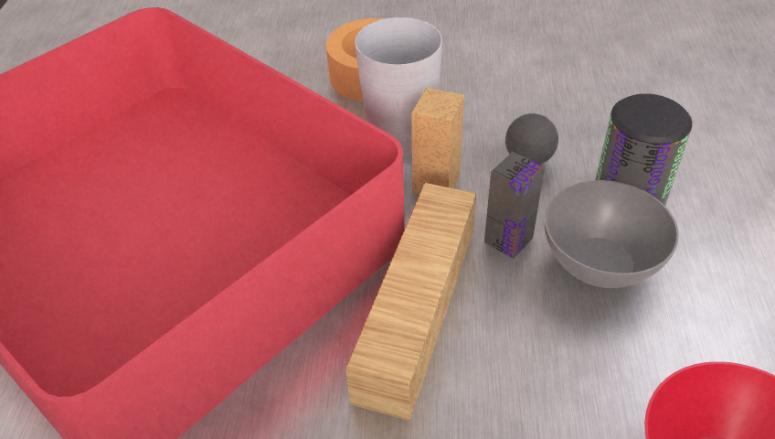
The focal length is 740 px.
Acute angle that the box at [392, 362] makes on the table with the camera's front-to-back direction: 20 degrees
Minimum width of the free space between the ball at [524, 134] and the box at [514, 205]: 8 centimeters
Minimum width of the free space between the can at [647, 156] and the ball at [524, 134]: 5 centimeters
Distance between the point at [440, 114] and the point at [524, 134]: 12 centimeters
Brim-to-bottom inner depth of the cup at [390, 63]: 13 centimeters
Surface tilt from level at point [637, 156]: 90 degrees
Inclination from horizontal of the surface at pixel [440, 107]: 0 degrees
